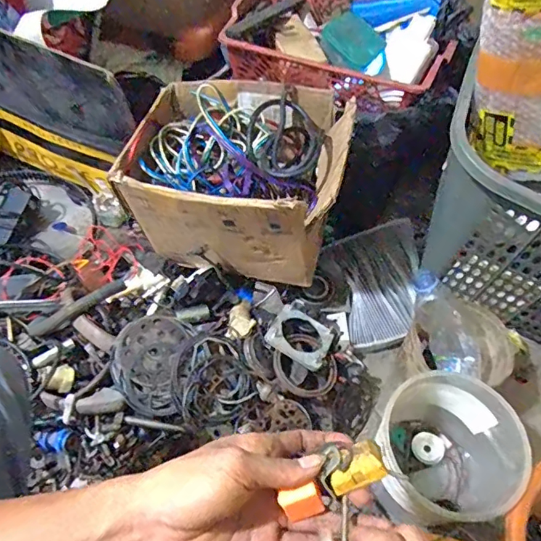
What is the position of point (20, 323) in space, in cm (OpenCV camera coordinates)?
(-37.6, 8.0, 72.6)

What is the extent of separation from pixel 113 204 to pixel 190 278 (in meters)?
0.28

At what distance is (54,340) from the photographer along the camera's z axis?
0.69 m

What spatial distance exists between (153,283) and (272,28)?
456 mm

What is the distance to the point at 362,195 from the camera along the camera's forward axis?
81.2 cm

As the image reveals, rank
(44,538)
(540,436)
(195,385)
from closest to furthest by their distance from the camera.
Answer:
1. (44,538)
2. (195,385)
3. (540,436)

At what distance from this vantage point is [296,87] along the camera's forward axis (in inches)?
28.38

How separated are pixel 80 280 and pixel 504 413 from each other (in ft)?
2.06

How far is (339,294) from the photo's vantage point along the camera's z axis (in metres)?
0.83

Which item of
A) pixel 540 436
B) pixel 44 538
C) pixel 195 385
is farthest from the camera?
pixel 540 436

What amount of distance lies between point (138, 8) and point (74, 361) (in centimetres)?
55.1

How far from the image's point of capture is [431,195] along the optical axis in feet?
2.70

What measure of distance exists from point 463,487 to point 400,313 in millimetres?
268

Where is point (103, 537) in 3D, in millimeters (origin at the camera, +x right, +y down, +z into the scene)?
(-100, 159, 288)

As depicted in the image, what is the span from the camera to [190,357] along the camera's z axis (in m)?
0.66

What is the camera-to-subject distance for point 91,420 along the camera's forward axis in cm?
66.1

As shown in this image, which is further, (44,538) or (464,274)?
(464,274)

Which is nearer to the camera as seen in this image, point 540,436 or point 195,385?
point 195,385

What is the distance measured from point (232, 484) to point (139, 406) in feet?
1.24

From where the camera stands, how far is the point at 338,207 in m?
0.81

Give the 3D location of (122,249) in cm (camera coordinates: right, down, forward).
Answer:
(-25.0, -3.5, 81.6)

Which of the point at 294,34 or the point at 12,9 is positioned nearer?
the point at 12,9

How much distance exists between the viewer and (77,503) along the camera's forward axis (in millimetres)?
299
